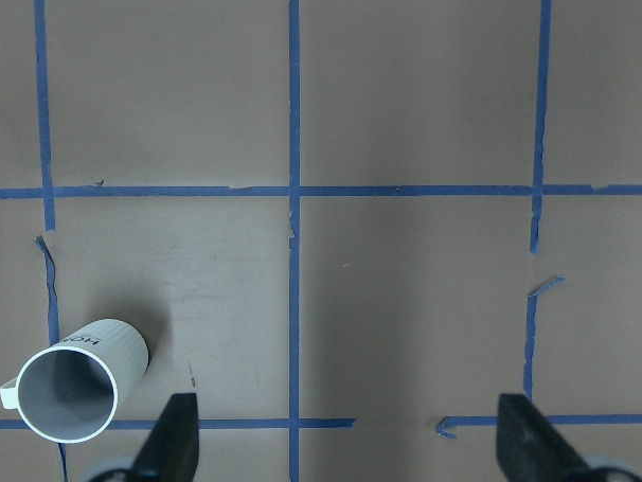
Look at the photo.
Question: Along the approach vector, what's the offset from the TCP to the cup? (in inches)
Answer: 10.8 in.

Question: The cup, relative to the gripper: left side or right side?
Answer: Left.

